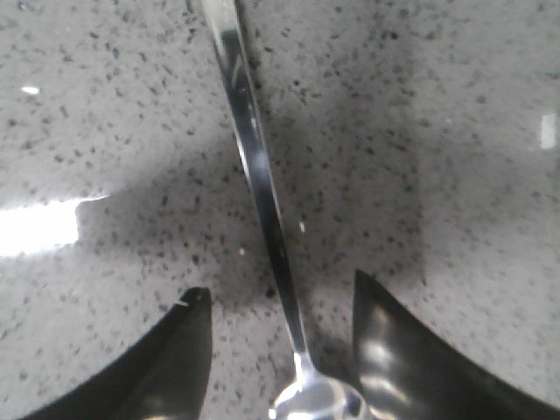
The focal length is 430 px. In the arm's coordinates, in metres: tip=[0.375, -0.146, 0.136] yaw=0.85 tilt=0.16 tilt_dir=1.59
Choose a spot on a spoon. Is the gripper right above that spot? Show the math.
Spoon: at (316, 397)
Spot straight below the gripper: (278, 281)
Gap right in the image ~ 0.011 m
Gap up in the image ~ -0.041 m
Image right, in the arm's axes = (cos(yaw), sin(yaw)) = (cos(0.85), sin(0.85)) = (0.660, 0.751)
Image up, in the arm's axes = (-sin(yaw), cos(yaw)) = (-0.751, 0.660)
Move = gap right * image right + gap up * image up = 0.011 * (0.660, 0.751) + (-0.041) * (-0.751, 0.660) = (0.038, -0.019) m
New position = tip + move = (0.375, -0.146) + (0.038, -0.019) = (0.413, -0.165) m
Distance to move = sqrt(0.038**2 + (-0.019)**2) = 0.042 m
Lined up (within 0.02 m)? 0.042 >= 0.02, so no
